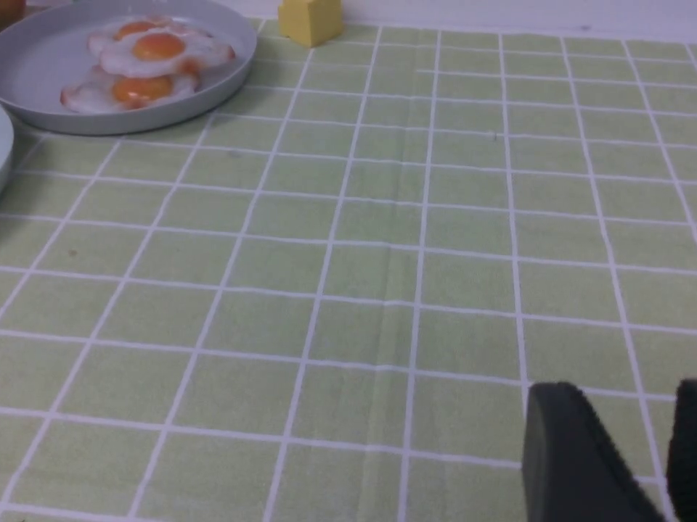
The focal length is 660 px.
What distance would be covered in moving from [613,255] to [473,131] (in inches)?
5.14

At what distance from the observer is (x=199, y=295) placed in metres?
0.32

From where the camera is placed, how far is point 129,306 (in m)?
0.31

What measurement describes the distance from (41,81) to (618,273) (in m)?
0.39

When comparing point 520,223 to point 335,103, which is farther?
point 335,103

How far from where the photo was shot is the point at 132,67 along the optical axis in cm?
45.0

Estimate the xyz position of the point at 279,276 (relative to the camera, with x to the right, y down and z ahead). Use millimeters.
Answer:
(-34, 8, 325)

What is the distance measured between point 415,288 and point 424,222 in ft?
0.17

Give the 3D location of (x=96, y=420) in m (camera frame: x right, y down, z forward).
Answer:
(-0.100, 0.064, 0.265)

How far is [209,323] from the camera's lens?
0.993 feet

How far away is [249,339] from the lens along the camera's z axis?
0.29 meters

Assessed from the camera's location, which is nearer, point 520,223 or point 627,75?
point 520,223

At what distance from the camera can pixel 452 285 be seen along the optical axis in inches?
12.57

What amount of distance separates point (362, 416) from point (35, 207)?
0.22 meters

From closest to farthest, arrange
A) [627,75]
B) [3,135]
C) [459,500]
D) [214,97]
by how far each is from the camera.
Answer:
1. [459,500]
2. [3,135]
3. [214,97]
4. [627,75]

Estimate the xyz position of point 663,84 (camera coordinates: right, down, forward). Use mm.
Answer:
(222, -124, 464)

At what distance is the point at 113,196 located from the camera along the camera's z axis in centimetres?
37.2

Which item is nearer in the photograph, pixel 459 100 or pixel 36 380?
pixel 36 380

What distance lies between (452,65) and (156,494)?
366mm

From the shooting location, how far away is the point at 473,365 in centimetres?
28.4

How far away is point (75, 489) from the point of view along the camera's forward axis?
0.24 m

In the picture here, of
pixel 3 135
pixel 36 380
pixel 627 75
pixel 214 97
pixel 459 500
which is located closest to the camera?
pixel 459 500
